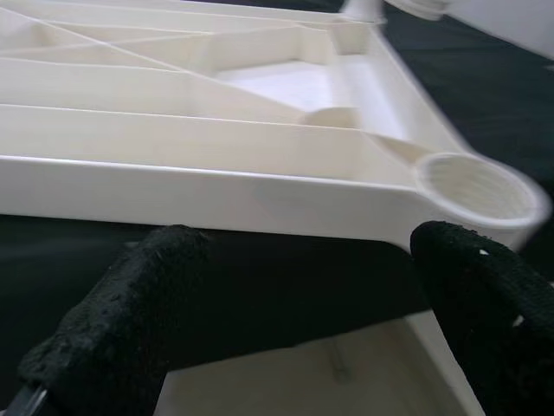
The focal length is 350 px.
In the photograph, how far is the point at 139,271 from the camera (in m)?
0.068

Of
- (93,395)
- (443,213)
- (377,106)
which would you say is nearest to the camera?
(93,395)

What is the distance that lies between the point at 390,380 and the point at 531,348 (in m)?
0.875

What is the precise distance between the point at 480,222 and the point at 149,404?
0.130 meters

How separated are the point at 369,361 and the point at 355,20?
738mm

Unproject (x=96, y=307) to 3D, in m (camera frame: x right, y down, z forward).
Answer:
(-0.032, 0.017, 0.061)

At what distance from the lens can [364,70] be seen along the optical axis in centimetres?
32.5

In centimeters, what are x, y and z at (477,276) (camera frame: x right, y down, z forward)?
(4.0, 1.4, 7.0)

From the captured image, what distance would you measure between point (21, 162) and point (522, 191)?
0.669 feet

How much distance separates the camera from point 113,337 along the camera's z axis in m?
0.058

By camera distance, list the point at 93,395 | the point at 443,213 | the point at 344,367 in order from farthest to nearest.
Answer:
the point at 344,367
the point at 443,213
the point at 93,395

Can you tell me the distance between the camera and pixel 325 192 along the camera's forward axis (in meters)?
0.143

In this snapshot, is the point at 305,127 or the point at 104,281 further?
the point at 305,127

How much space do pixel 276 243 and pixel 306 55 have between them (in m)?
0.232

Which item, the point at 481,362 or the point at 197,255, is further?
the point at 197,255

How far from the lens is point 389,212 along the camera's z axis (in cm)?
14.6

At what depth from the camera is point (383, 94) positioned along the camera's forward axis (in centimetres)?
28.5

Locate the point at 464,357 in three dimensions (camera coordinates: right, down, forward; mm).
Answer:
(38, 31, 72)

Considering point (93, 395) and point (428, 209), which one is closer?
point (93, 395)

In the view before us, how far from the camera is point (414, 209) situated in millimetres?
142

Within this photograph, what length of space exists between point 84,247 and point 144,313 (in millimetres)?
101

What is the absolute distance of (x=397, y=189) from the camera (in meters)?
0.137

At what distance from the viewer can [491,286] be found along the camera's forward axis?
65 mm
